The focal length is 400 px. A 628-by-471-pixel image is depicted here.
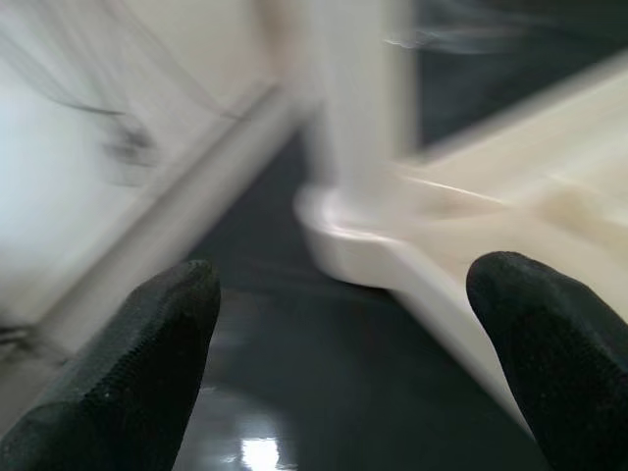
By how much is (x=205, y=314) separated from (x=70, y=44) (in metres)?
0.984

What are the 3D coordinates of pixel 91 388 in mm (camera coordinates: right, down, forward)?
(-32, 23, 57)

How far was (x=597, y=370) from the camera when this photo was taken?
2.40 inches

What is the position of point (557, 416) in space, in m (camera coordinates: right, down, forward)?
(0.043, 0.033, 0.070)

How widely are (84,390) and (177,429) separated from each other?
0.024m

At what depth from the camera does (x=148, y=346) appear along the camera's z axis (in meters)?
0.066

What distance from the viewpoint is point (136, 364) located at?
2.47 inches

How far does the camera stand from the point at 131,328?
0.218 feet

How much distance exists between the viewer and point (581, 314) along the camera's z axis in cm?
6.8

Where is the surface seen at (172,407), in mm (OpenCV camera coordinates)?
(-25, 32, 72)

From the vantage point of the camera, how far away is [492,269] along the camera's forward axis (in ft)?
0.297

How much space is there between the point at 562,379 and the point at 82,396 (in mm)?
77

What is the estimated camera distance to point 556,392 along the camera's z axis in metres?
0.069

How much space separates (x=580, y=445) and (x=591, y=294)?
0.026m

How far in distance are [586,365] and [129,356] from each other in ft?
0.238

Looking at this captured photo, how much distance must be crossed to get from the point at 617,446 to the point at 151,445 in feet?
0.235

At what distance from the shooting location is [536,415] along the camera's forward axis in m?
0.075

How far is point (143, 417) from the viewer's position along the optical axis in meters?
0.063
